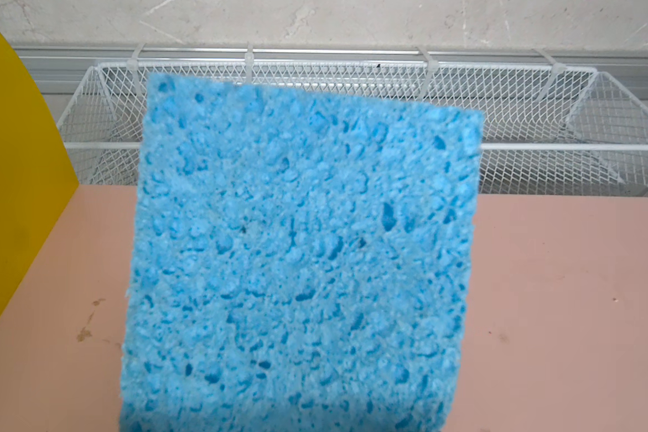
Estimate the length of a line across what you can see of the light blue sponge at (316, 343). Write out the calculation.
Physical size ≈ 6.2 cm
Edges: (125, 326), (461, 356)
Size in the image = √((461 - 125)² + (356 - 326)²) = 337 px
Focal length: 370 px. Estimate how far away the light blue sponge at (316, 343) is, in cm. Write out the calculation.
Distance = focal length · physical size / size in the image = 370 · 6.2 / 337 = 6.8 cm
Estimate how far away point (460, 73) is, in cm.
32.1
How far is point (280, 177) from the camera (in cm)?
6.7
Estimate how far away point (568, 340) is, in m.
0.153
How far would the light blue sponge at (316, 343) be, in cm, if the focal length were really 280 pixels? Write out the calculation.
Distance = focal length · physical size / size in the image = 280 · 6.2 / 337 = 5.2 cm
